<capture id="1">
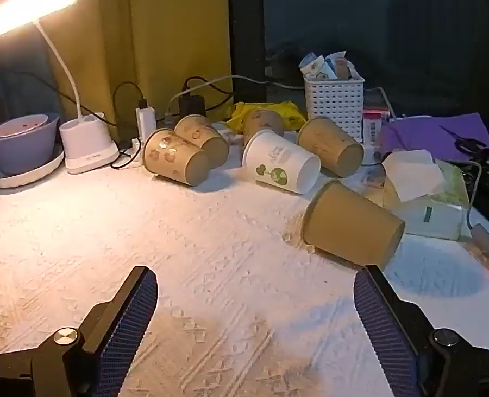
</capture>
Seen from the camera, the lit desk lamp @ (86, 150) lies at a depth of 56.9 centimeters.
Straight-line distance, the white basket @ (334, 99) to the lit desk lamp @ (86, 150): 45.6 centimeters.
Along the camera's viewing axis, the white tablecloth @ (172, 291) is 29.2 centimeters out.
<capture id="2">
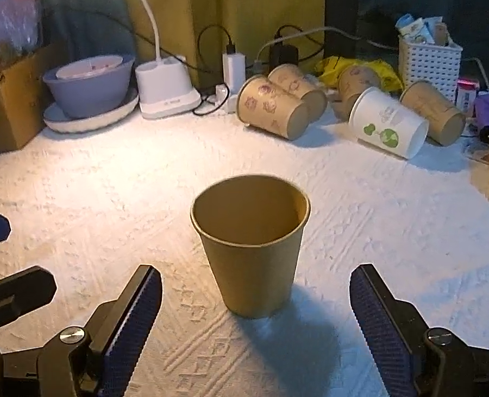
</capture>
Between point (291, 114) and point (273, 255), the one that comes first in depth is point (273, 255).
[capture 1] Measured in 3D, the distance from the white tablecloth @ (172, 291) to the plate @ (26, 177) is 37.7 centimeters.
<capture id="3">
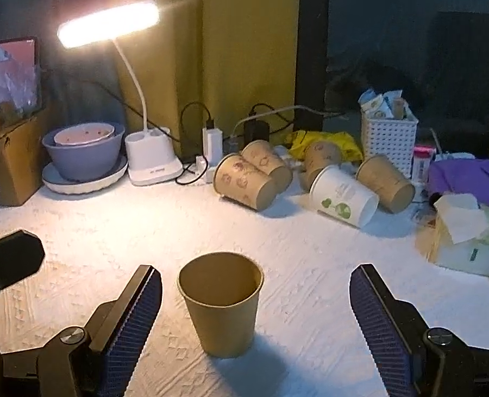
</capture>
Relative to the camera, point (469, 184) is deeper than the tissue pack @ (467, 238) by 16.8 centimeters.
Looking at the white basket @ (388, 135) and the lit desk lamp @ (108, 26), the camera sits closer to the lit desk lamp.
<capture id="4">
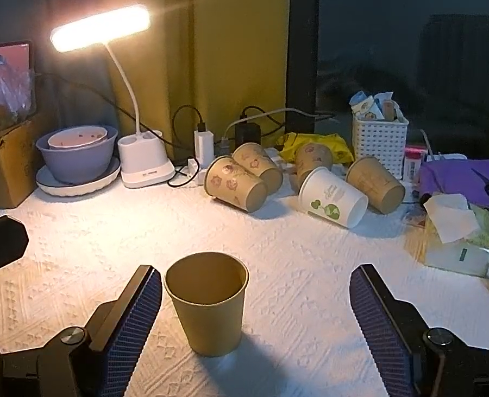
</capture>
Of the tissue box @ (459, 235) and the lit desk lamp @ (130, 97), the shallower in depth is the tissue box.
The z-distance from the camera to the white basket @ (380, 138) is 57.5 centimeters.
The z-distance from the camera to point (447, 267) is 35.7 centimeters.
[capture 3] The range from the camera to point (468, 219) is 34.5 centimeters.
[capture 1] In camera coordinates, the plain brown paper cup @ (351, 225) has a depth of 27.6 centimeters.
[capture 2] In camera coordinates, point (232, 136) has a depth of 45.4 centimeters.
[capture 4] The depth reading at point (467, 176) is 52.1 centimeters.
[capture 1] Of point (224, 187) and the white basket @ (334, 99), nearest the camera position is point (224, 187).
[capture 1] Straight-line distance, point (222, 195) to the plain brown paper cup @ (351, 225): 21.2 centimeters.
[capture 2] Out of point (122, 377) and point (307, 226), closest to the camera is point (122, 377).
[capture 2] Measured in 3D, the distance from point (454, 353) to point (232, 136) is 41.5 centimeters.
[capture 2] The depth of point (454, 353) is 6.4 centimeters.
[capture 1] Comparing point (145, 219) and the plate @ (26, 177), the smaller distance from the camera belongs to point (145, 219).
